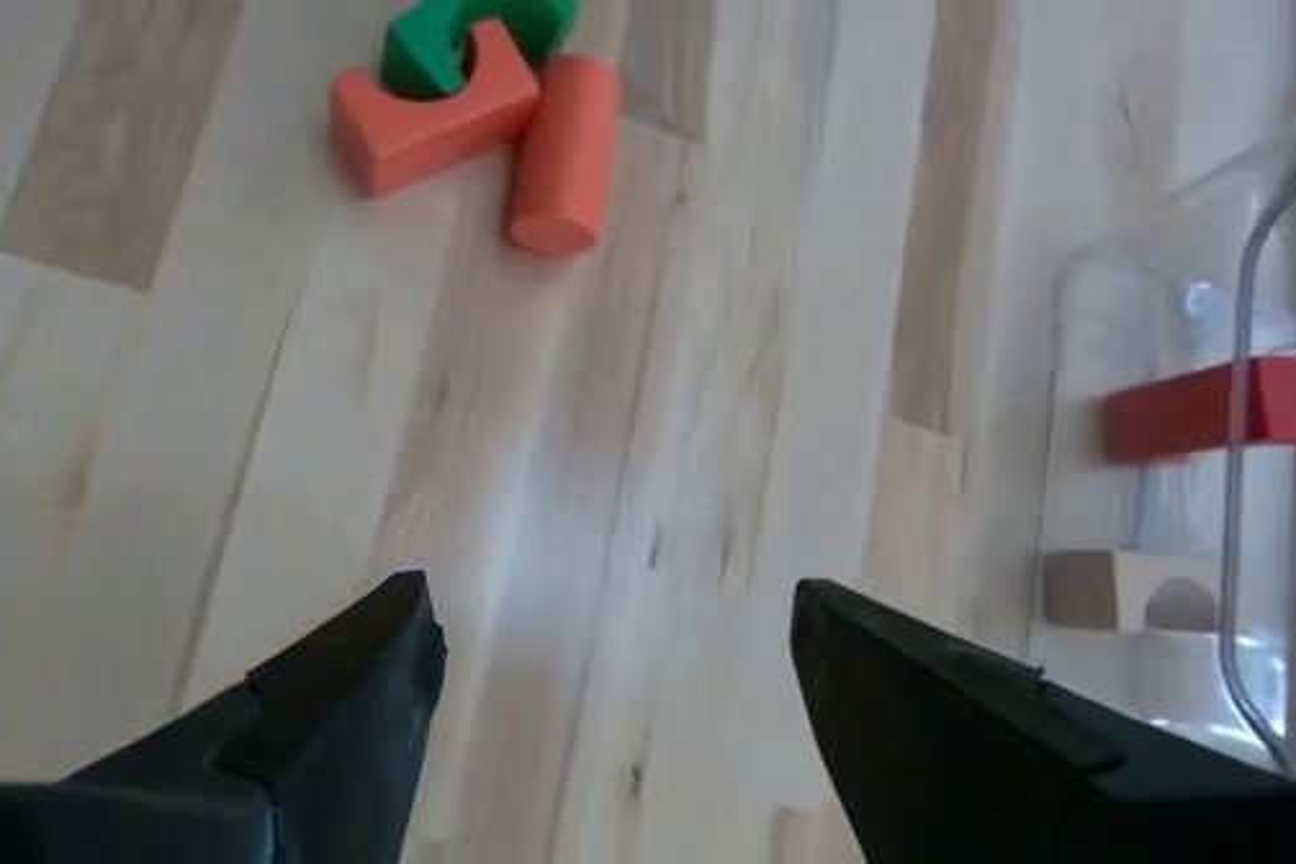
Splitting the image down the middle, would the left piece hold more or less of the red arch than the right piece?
More.
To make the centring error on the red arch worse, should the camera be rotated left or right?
Right.
